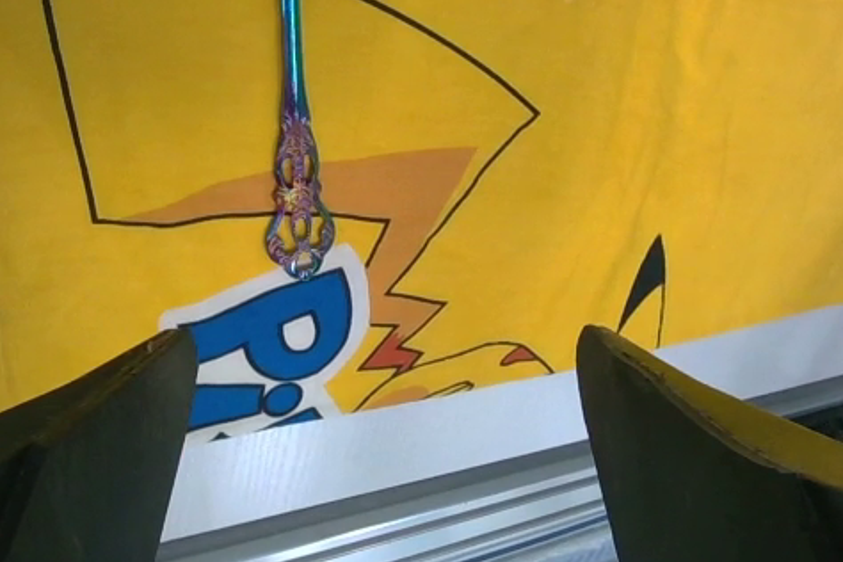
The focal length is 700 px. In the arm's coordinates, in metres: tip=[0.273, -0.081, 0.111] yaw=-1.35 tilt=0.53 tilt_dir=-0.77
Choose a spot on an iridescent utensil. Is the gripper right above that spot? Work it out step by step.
Iridescent utensil: at (305, 217)
Spot straight below the gripper: (255, 165)
Gap right in the image ≈ 0.015 m
Gap up in the image ≈ -0.024 m
Image right, in the arm's axes = (cos(yaw), sin(yaw)) = (cos(-1.35), sin(-1.35)) = (0.219, -0.976)
Image up, in the arm's axes = (-sin(yaw), cos(yaw)) = (0.976, 0.219)
Move = gap right · image right + gap up · image up = 0.015 · (0.219, -0.976) + (-0.024) · (0.976, 0.219) = (-0.020, -0.020) m
Goal = tip + move = (0.273, -0.081) + (-0.020, -0.020) = (0.253, -0.101) m
Distance to move = √((-0.020)² + (-0.020)²) = 0.028 m
Lined up (within 0.02 m)? 0.028 ≥ 0.02, so no
